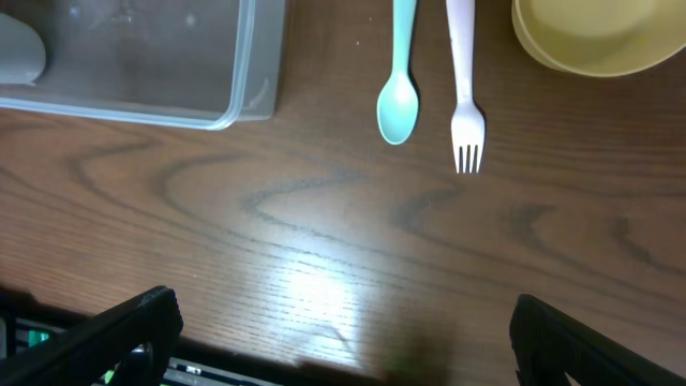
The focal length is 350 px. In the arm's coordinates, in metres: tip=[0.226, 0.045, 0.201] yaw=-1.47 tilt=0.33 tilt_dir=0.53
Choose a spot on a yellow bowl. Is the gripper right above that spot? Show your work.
Yellow bowl: at (594, 38)
Going straight down, the gripper lands at: (376, 201)
Gap right in the image ≈ 0.161 m
Gap up in the image ≈ 0.128 m
Image right, in the arm's axes = (cos(yaw), sin(yaw)) = (cos(-1.47), sin(-1.47)) = (0.101, -0.995)
Image up, in the arm's axes = (-sin(yaw), cos(yaw)) = (0.995, 0.101)
Move = gap right × image right + gap up × image up = 0.161 × (0.101, -0.995) + 0.128 × (0.995, 0.101) = (0.144, -0.147) m
Target = tip + move = (0.226, 0.045) + (0.144, -0.147) = (0.370, -0.102) m
Length of the move = √(0.144² + (-0.147)²) = 0.206 m
Lined up (within 0.02 m)? 0.206 ≥ 0.02, so no
